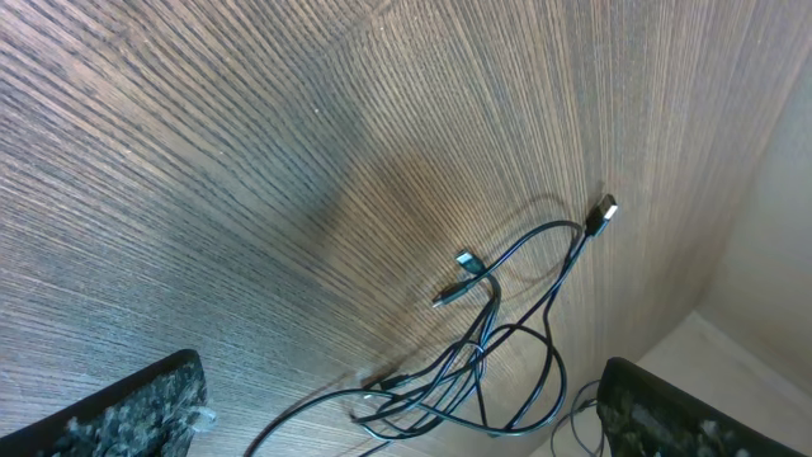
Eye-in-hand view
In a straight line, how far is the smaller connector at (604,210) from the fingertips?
246mm
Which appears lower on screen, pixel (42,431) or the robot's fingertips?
pixel (42,431)
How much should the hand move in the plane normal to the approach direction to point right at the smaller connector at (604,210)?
right by 141mm, down by 44mm
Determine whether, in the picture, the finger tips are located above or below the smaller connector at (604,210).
below
